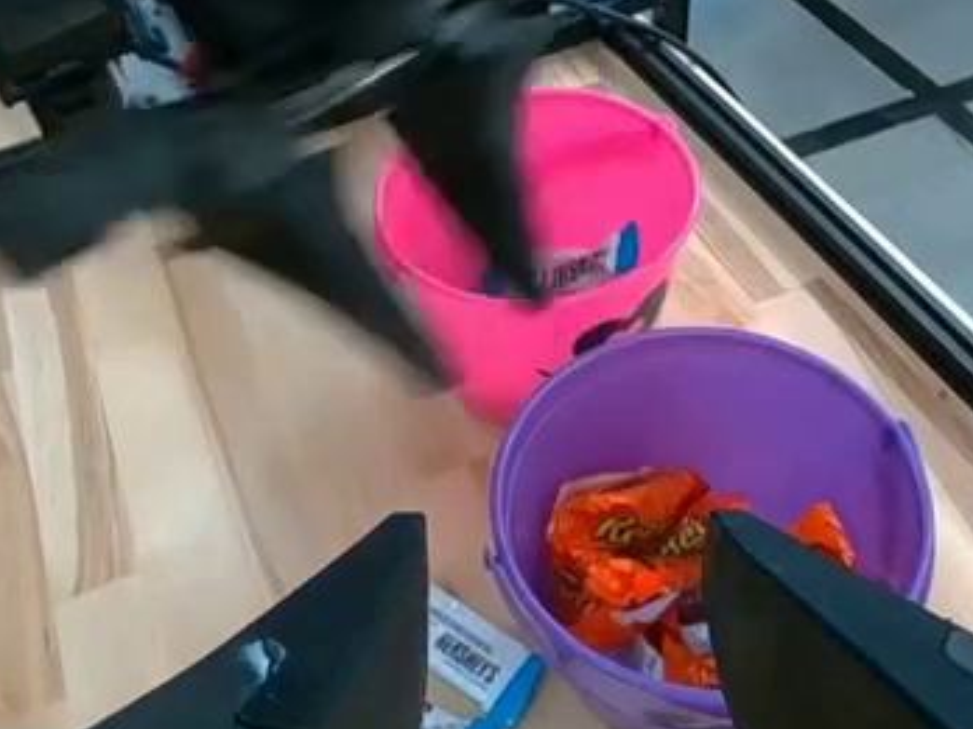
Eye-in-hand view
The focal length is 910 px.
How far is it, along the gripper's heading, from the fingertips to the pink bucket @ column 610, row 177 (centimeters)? Around 38.2 cm to go.
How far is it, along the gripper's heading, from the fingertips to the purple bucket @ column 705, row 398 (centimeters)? Around 25.1 cm to go.
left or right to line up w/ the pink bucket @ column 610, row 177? For the pink bucket @ column 610, row 177, it's right.
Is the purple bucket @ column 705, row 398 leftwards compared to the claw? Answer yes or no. no
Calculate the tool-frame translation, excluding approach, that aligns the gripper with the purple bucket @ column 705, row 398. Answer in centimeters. Move the gripper 7.1 cm to the right and 7.0 cm down.
